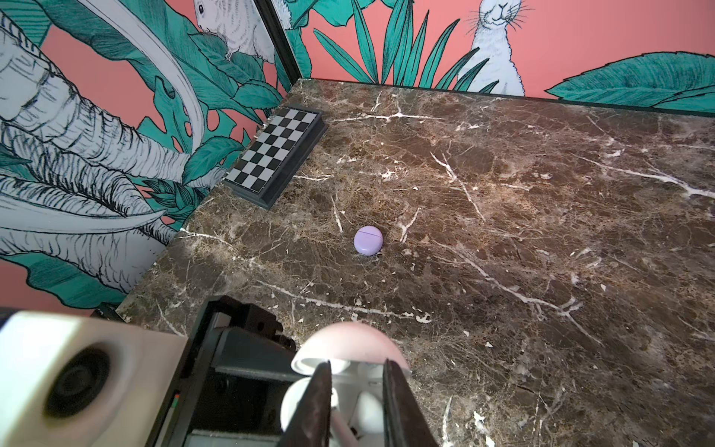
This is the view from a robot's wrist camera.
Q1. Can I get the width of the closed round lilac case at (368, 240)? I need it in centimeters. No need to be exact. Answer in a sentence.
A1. Edge to edge, the closed round lilac case at (368, 240) spans 5 cm.

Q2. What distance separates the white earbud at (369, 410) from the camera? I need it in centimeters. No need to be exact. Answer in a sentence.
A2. From where the picture was taken, the white earbud at (369, 410) is about 10 cm away.

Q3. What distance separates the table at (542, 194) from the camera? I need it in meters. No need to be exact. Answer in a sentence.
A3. From the lens, the table at (542, 194) is about 0.40 m away.

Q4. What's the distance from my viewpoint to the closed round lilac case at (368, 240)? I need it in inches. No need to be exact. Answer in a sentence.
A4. Along the camera's viewing axis, the closed round lilac case at (368, 240) is 16 in out.

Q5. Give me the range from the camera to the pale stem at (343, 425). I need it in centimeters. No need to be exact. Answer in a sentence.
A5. The distance between the lens and the pale stem at (343, 425) is 9 cm.

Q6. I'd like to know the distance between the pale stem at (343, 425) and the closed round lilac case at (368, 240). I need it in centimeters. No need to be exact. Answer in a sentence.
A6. A straight line from the pale stem at (343, 425) to the closed round lilac case at (368, 240) would be 33 cm long.

